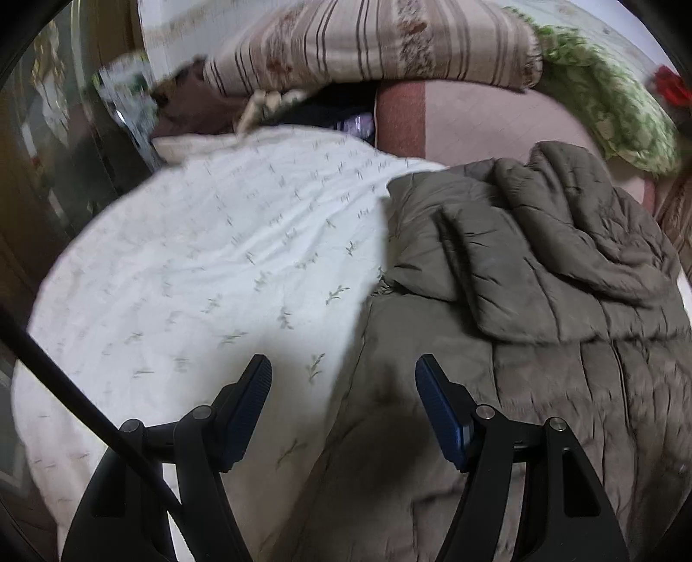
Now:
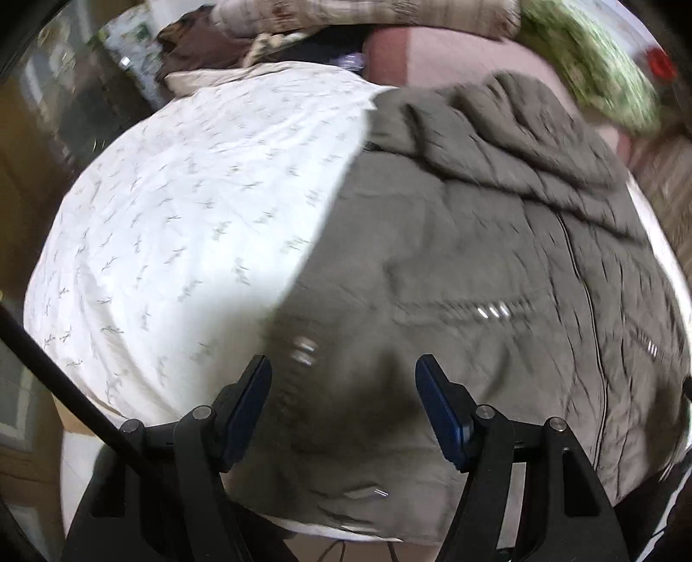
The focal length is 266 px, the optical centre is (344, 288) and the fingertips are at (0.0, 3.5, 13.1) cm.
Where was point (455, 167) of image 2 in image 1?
[513, 336]
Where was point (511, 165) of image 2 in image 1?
[575, 306]
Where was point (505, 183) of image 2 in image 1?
[569, 337]
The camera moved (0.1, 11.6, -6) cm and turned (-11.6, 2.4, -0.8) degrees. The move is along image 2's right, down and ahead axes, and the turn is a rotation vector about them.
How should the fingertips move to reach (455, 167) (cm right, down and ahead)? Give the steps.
Match in image 1: (513, 336)
Lens distortion: too large to triangulate
Depth ≈ 22.1 cm
Right of the camera ≈ 10.6 cm
Down from the camera ≈ -11.7 cm
From the fingertips = (right, down, depth) - fingertips = (10.6, -11.7, 22.1) - (0.0, 3.5, 13.1) = (10.6, -15.2, 9.0) cm
Would the fingertips close on that exact spot? no
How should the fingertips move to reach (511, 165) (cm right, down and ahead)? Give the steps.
Match in image 1: (575, 306)
Lens distortion: too large to triangulate
Depth ≈ 22.1 cm
Right of the camera ≈ 17.8 cm
Down from the camera ≈ -13.2 cm
From the fingertips = (right, down, depth) - fingertips = (17.8, -13.2, 22.1) - (0.0, 3.5, 13.1) = (17.8, -16.7, 9.0) cm
Would the fingertips close on that exact spot? no
